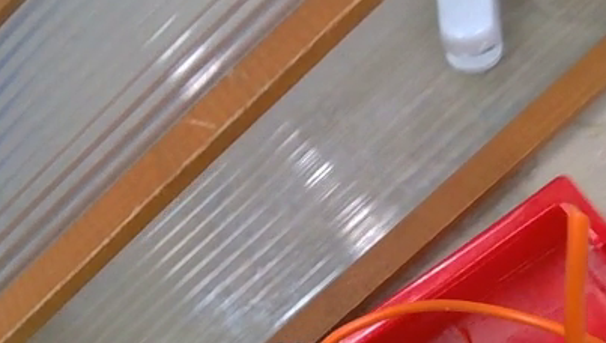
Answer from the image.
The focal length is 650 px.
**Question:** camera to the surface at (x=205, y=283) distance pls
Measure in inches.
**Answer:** 15.5 in

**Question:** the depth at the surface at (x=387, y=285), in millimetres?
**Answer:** 334 mm

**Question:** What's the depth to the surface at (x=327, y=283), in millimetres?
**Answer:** 366 mm

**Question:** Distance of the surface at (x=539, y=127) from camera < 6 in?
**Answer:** nope

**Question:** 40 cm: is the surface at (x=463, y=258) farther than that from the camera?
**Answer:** nope

